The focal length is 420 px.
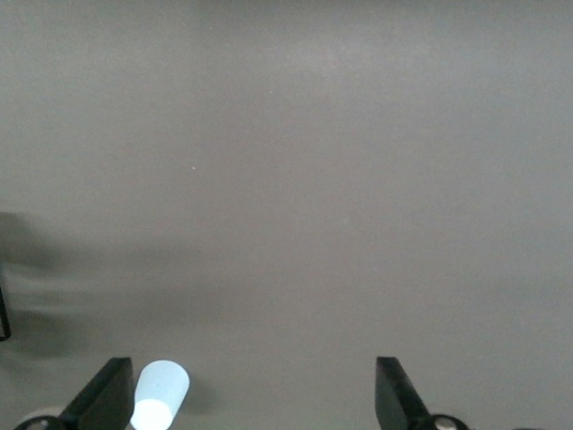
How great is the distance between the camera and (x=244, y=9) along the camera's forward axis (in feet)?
1.690

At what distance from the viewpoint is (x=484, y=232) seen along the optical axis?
23.86 inches

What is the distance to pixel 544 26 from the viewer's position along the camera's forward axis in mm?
547

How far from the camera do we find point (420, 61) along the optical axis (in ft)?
1.788

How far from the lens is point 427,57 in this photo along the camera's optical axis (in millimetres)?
544

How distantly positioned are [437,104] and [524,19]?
0.147 metres

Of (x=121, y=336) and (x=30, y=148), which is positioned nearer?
(x=30, y=148)

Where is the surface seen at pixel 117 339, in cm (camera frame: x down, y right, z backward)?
(18.6, -25.3, -60.3)

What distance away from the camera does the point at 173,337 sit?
0.609 m

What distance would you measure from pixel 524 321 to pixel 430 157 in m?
0.306

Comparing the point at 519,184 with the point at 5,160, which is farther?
the point at 519,184

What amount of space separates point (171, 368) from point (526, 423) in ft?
1.941

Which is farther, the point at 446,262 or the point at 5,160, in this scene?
the point at 446,262

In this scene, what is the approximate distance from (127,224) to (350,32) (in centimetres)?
38.8

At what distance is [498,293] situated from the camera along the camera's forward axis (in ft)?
2.066

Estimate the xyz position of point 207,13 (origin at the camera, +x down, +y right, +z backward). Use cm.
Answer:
(-24.9, -9.8, -51.3)

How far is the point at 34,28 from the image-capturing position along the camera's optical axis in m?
0.501

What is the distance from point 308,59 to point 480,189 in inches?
11.82

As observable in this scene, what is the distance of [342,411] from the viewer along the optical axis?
0.658 meters

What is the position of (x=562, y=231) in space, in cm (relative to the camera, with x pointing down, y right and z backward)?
(2.5, 40.5, -61.4)

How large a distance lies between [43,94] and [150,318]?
335mm
